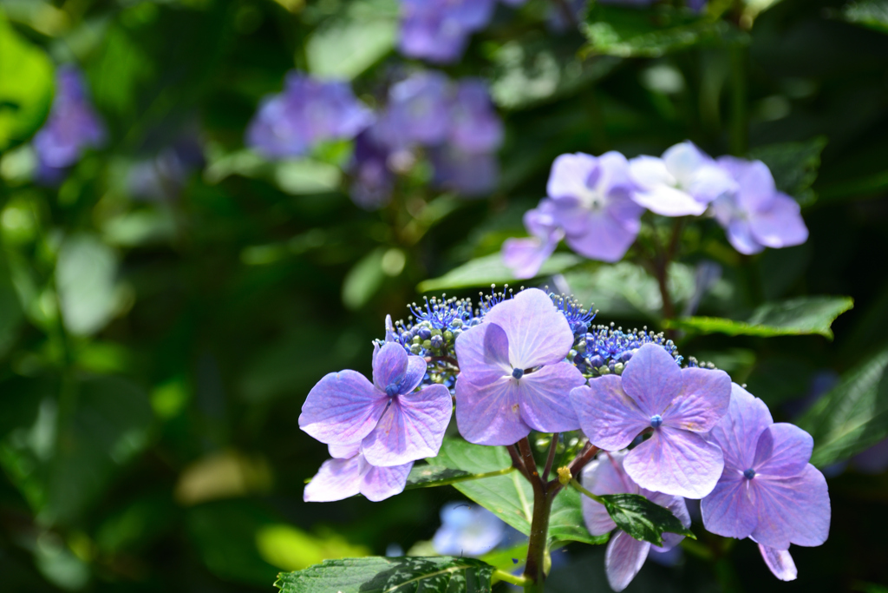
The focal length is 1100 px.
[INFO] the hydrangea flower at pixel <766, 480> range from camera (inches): 12
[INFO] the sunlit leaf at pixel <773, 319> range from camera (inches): 16
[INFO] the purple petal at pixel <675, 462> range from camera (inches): 11
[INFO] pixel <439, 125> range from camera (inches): 23
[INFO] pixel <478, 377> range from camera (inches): 12
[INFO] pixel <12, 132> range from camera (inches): 22
